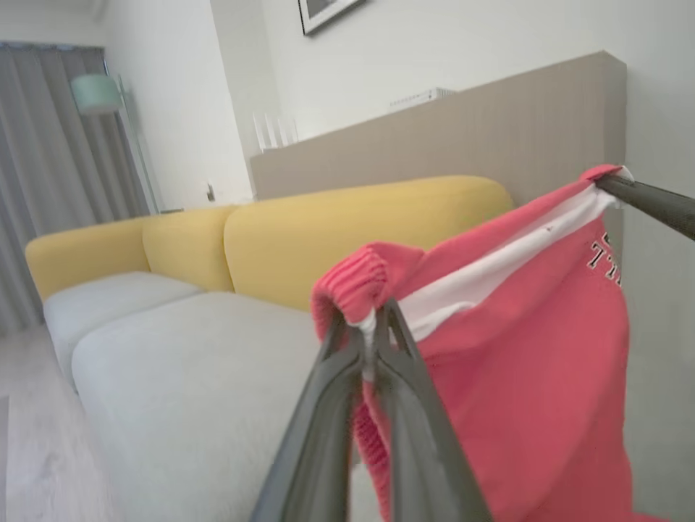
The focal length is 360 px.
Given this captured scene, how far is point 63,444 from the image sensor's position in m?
1.181

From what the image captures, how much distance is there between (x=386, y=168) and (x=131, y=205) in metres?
2.799

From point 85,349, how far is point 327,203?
2.806ft

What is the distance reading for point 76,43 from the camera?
2.796 meters

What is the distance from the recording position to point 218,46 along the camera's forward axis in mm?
1681

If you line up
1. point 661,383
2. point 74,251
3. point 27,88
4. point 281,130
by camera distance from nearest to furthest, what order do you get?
point 661,383 < point 281,130 < point 74,251 < point 27,88

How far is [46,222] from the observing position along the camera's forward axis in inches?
108.19

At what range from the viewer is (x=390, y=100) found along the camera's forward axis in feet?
4.607

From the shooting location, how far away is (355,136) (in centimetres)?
124.3

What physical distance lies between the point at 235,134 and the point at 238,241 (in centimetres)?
66.0

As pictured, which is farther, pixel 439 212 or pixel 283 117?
pixel 283 117

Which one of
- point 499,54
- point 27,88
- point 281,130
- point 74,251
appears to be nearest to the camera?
point 499,54

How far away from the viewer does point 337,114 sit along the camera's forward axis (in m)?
1.632

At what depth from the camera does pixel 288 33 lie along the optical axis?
5.657 ft

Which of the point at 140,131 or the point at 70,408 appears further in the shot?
the point at 140,131

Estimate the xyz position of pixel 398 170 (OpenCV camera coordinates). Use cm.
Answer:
(16.5, -29.1, 114.1)

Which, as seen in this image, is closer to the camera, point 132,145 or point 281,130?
point 281,130

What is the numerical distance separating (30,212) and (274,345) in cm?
292.0

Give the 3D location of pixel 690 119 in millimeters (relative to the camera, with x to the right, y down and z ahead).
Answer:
(820, -342, 783)

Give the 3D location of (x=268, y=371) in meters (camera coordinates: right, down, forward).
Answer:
(-0.156, 0.219, 0.697)

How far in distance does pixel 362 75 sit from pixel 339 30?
8.69 inches

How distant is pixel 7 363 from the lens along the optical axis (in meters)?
2.009

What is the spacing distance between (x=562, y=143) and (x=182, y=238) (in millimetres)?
1673
